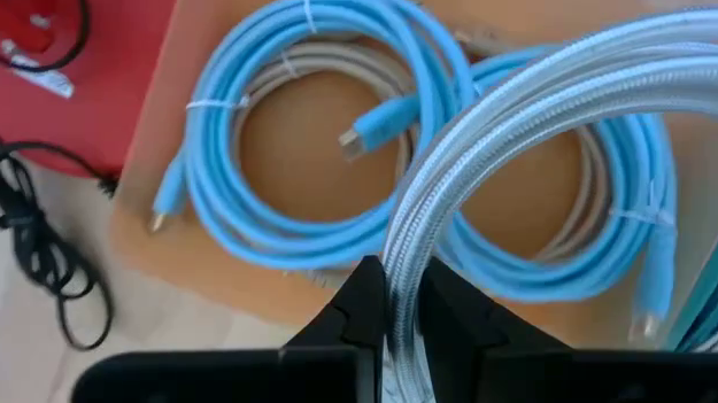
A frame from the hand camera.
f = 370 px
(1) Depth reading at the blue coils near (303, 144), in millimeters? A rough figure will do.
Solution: around 198 millimetres
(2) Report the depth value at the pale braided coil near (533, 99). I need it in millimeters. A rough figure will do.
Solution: around 74 millimetres
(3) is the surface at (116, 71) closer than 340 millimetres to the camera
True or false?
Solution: true
